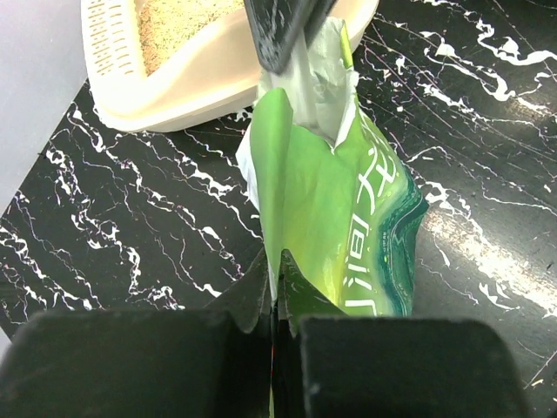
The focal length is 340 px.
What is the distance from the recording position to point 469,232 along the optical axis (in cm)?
34.8

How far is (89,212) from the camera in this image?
510mm

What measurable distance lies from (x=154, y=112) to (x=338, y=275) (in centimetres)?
31.3

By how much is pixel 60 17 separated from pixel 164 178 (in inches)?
10.48

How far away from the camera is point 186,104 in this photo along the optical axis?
37.3 centimetres

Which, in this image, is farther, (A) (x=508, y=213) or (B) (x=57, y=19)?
(B) (x=57, y=19)

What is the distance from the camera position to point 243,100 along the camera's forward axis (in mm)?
405

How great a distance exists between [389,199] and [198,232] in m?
0.29

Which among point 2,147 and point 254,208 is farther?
point 2,147

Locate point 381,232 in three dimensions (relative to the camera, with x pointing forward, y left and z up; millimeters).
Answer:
(224, -67, -13)

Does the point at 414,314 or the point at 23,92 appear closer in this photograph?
the point at 414,314

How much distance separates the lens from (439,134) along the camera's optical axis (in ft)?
1.21

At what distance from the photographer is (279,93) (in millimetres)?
130

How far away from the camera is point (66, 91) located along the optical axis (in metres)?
0.53

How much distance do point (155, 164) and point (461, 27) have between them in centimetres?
41.7

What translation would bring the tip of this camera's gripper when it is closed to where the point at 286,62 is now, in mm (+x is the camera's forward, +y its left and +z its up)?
(31, -6, 99)

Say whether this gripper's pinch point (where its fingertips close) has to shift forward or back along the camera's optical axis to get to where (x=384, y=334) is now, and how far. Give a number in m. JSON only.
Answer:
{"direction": "back", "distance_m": 0.116}

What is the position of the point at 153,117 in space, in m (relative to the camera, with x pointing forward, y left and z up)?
(0.388, 0.145, 0.108)

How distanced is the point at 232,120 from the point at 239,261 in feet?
0.61

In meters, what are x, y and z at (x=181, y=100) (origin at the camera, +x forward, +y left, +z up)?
(0.370, 0.108, 0.122)

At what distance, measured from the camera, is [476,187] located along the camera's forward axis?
13.80 inches

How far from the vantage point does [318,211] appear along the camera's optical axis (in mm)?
158

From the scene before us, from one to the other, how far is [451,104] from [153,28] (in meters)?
0.43

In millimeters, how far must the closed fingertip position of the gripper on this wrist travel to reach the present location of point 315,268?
20

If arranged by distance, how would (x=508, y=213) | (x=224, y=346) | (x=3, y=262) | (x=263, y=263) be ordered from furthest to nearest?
(x=3, y=262)
(x=508, y=213)
(x=263, y=263)
(x=224, y=346)

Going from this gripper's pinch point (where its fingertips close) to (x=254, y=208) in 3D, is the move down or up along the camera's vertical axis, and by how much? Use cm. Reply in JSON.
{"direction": "up", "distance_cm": 2.4}

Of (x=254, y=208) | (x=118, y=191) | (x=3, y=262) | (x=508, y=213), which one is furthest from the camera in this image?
(x=3, y=262)
